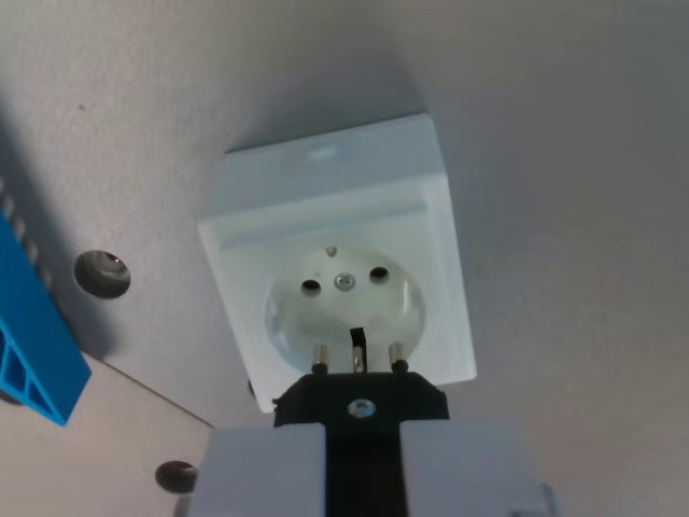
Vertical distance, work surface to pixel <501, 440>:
0.108 m
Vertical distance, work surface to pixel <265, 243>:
0.047 m
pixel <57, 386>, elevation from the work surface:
0.025 m
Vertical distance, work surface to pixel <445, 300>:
0.046 m
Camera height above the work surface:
0.186 m
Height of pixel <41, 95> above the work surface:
0.000 m
